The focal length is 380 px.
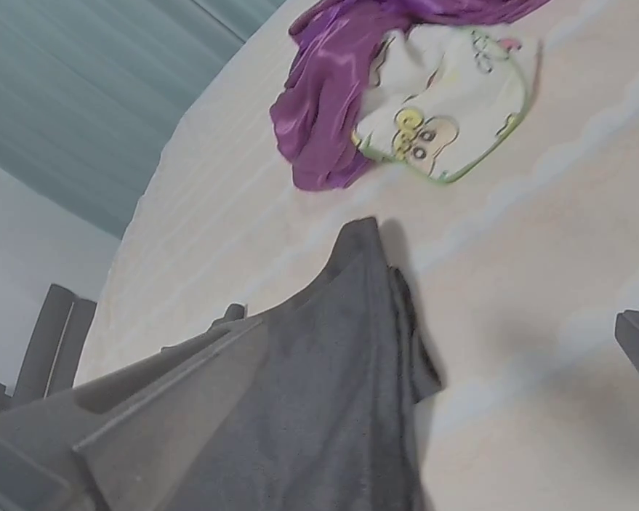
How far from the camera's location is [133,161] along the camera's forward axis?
204.6 centimetres

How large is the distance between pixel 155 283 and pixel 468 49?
1.858 feet

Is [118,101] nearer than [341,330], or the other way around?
[341,330]

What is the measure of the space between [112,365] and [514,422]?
26.30 inches

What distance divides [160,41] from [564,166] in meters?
1.826

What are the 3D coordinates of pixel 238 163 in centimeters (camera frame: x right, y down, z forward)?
(-11.6, -12.3, 53.3)

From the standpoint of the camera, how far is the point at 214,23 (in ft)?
4.716

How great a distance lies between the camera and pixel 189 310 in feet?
1.455

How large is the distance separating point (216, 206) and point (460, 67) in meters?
0.403

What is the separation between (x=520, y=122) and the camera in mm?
174

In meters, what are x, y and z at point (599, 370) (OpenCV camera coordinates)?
(0.093, 0.047, 0.112)

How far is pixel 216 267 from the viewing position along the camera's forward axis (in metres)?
0.431

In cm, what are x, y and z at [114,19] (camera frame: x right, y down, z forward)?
(-97.8, -93.6, 142.3)

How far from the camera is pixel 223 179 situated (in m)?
0.559

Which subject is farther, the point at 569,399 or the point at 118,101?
the point at 118,101

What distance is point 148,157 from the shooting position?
2.026 metres

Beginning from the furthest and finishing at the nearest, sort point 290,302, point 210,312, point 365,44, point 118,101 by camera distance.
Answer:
point 118,101 > point 210,312 > point 290,302 > point 365,44

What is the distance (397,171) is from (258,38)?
3.361 ft

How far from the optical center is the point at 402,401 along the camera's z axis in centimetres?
17.3

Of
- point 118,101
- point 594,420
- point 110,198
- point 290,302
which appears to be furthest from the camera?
point 110,198

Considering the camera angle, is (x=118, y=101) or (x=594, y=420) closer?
(x=594, y=420)

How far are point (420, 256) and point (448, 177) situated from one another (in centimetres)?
4.7

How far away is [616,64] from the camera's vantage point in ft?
0.431
